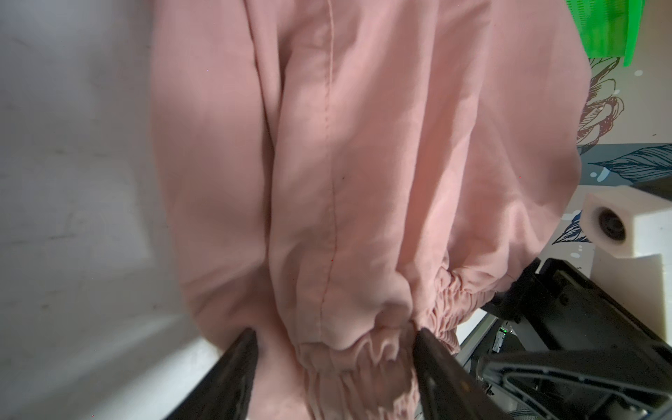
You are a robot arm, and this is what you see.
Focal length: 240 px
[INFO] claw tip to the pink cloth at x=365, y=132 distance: 7.7cm
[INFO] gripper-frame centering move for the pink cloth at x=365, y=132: 1.2cm to the right, then 7.1cm up
